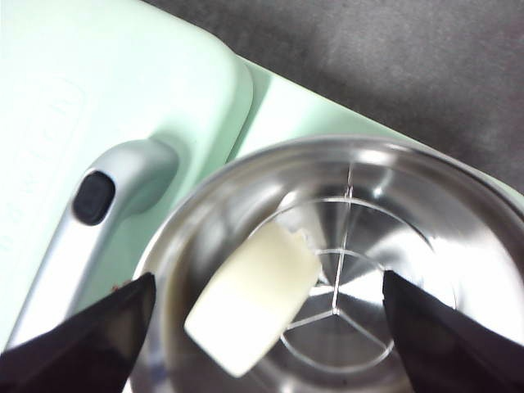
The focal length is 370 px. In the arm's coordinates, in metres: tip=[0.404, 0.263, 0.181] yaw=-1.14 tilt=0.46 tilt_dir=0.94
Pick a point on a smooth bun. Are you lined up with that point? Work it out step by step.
Smooth bun: at (253, 300)
Spot straight below the gripper: (282, 274)
Offset right in the image ≈ -0.011 m
Offset up in the image ≈ -0.009 m
Image right, in the arm's axes = (cos(yaw), sin(yaw)) = (cos(-1.14), sin(-1.14)) = (0.418, -0.909)
Image up, in the arm's axes = (-sin(yaw), cos(yaw)) = (0.909, 0.418)
Move = offset right × image right + offset up × image up = -0.011 × (0.418, -0.909) + (-0.009) × (0.909, 0.418) = (-0.013, 0.006) m
Target = tip + move = (0.404, 0.263) + (-0.013, 0.006) = (0.391, 0.269) m
Distance to move = √((-0.013)² + 0.006²) = 0.014 m
Lined up (within 0.02 m)? 0.014 < 0.02, so yes
